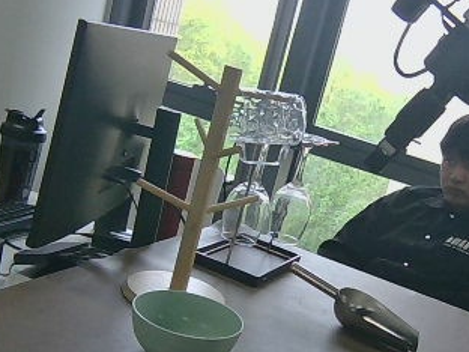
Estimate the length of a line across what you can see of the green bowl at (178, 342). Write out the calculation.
True span ≈ 13.8 cm
Edge pixels: (133, 328), (242, 328)
Apparent span = 242 − 133 = 109 px
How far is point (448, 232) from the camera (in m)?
2.036
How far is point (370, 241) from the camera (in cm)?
214.7
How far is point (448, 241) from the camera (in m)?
2.015
